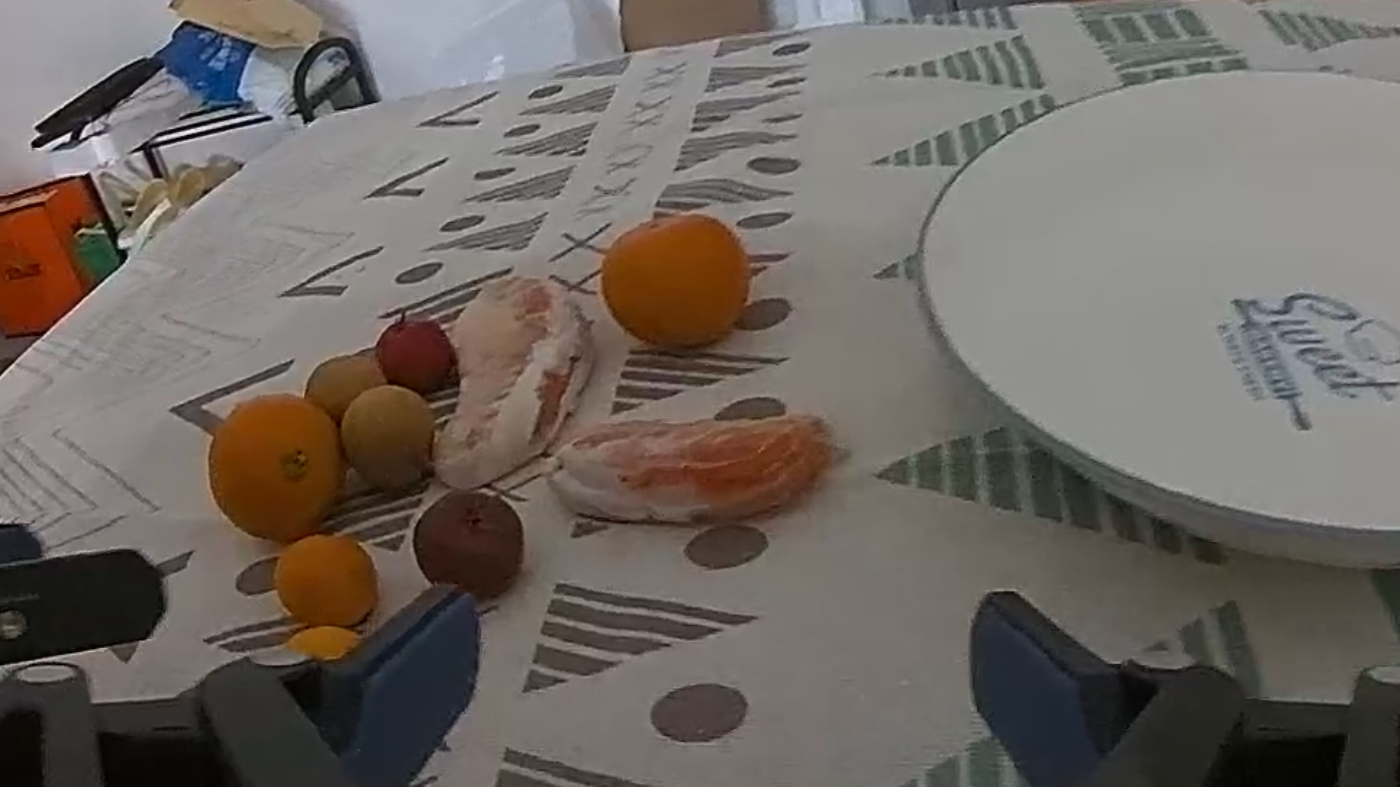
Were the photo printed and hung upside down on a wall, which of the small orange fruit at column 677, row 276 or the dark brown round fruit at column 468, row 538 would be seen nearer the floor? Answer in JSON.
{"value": "the small orange fruit"}
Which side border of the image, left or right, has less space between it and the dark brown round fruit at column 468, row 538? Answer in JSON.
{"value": "left"}
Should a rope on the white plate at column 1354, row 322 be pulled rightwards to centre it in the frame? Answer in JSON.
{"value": "no"}
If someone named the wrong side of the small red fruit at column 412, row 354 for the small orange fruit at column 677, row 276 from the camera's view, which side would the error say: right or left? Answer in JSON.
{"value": "left"}
